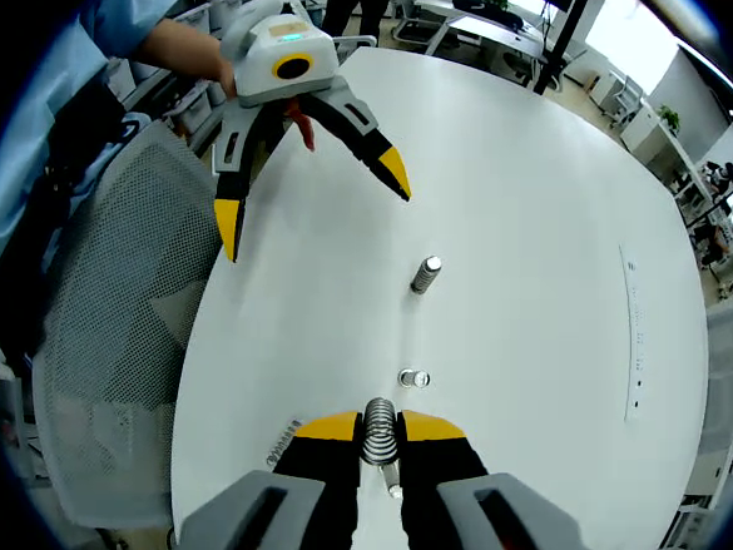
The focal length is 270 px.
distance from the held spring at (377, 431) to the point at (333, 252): 7.7 inches
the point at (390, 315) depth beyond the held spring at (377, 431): 5.9 inches
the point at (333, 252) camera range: 10.4 inches
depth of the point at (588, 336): 9.4 inches
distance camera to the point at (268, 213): 11.0 inches
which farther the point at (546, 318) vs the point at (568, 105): the point at (568, 105)
